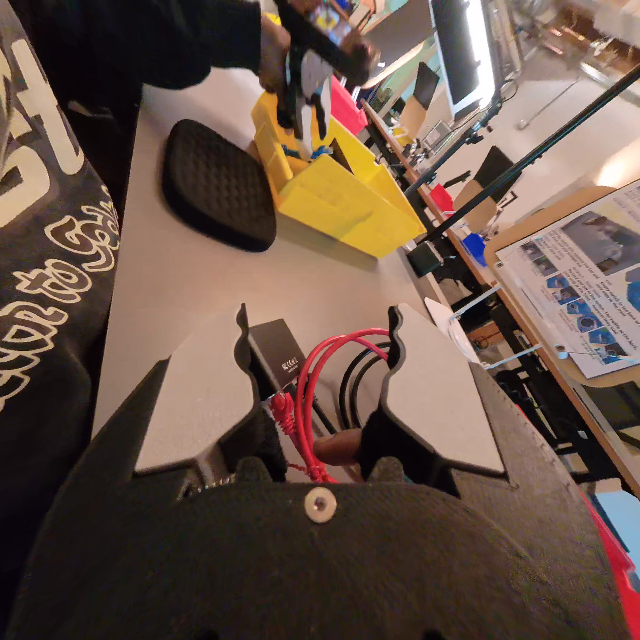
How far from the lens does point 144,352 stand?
0.177 m

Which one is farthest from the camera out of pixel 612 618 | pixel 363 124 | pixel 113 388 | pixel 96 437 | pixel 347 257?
pixel 363 124

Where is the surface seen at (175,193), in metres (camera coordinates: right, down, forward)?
(-0.136, -0.119, 0.252)

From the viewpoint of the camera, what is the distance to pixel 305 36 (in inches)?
12.02

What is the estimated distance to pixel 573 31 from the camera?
331.6 cm

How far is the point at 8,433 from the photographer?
0.401 ft

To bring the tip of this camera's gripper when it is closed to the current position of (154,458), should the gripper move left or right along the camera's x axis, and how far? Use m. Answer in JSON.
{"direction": "left", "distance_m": 0.037}

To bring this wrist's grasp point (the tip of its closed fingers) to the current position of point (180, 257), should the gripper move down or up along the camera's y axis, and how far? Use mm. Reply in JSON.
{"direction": "up", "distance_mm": 46}

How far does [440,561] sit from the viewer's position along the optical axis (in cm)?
4.3

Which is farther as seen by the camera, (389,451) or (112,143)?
(112,143)

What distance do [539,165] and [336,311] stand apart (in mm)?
5529

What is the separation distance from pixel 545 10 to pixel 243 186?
5.646m

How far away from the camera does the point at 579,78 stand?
12.949 ft

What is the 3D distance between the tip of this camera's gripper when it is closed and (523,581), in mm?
118

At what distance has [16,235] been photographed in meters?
0.149

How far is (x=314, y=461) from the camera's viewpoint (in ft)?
0.526

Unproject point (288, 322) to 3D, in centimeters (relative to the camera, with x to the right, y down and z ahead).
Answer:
(-3.4, 0.3, 28.4)

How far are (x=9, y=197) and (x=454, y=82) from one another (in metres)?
0.950

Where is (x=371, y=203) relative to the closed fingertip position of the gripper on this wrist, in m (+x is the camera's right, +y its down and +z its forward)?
(0.078, -0.169, 0.264)

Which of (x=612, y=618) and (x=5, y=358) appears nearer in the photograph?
(x=612, y=618)

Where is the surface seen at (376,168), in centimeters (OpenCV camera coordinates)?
(12.4, -33.4, 59.0)

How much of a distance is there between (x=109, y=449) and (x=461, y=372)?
0.097 metres

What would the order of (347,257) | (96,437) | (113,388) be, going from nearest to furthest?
(96,437), (113,388), (347,257)

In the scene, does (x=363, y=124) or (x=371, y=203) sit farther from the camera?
(x=363, y=124)

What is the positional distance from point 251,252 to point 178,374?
0.242 metres

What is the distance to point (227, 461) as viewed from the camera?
0.221 feet

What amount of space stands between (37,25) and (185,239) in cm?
22.0
